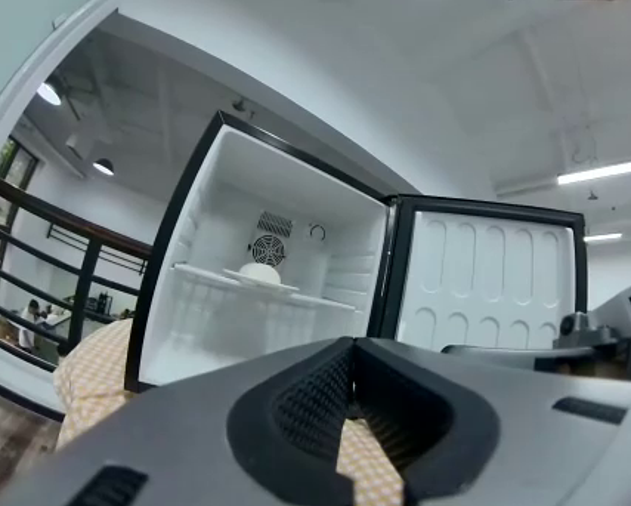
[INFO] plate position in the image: (257, 275)
